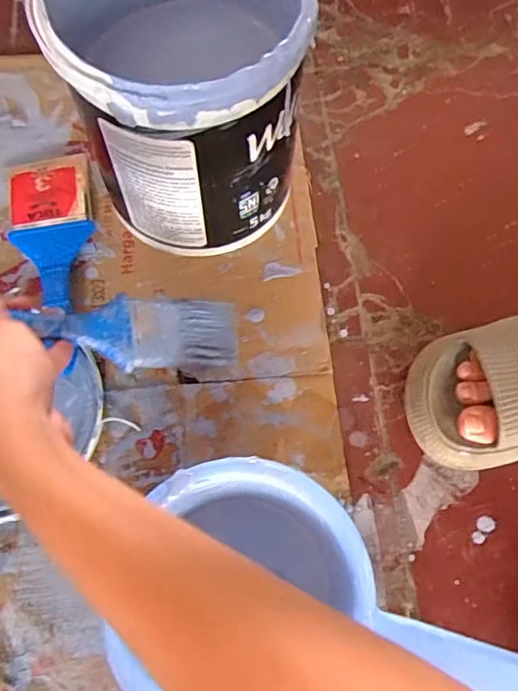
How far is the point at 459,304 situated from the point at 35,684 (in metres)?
0.458

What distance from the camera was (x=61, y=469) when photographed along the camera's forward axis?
209 millimetres

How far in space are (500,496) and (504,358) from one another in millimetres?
112

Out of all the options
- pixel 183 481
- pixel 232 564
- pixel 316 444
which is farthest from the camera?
pixel 316 444

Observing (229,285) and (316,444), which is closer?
(316,444)

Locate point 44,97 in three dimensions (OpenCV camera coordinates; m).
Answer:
(-0.213, -0.244, 0.562)

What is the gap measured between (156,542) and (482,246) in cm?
44.8

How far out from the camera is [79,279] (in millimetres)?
496

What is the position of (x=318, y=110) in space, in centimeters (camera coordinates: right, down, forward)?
(6.1, -24.0, 57.8)

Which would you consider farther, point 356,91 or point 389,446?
point 356,91

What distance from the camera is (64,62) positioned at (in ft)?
1.123

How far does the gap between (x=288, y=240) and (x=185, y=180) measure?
13.4 centimetres

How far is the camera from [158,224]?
46.5 cm

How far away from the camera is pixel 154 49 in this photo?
473mm

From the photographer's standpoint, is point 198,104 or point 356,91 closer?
point 198,104

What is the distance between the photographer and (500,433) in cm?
41.4

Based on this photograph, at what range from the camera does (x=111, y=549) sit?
180mm

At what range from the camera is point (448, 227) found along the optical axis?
0.533 meters

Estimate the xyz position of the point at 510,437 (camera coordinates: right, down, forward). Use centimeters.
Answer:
(19.0, 7.0, 41.0)

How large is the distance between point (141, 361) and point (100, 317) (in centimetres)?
3.8

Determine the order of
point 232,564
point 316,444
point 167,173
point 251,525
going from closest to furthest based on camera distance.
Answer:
point 232,564 < point 251,525 < point 167,173 < point 316,444

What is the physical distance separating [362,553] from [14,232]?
39.0 centimetres

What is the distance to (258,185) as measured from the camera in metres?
0.448
